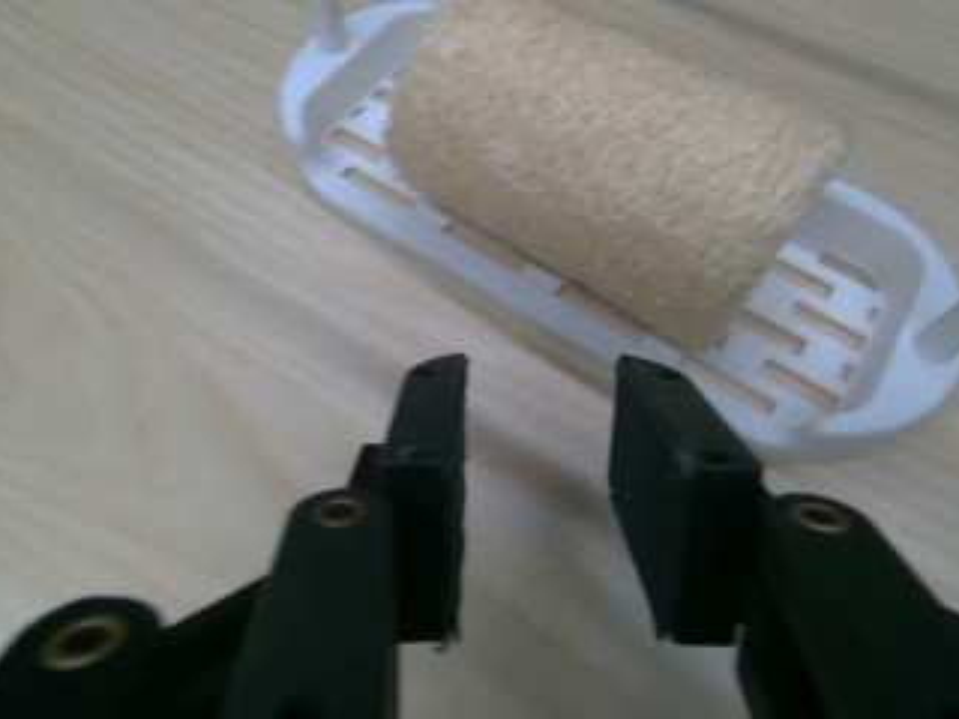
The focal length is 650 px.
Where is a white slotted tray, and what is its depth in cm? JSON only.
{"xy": [819, 381], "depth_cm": 14.3}
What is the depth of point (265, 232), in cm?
16.0
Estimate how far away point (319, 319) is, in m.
0.150
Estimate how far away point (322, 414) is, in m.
0.140
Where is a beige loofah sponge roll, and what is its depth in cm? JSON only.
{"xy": [642, 169], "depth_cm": 11.6}
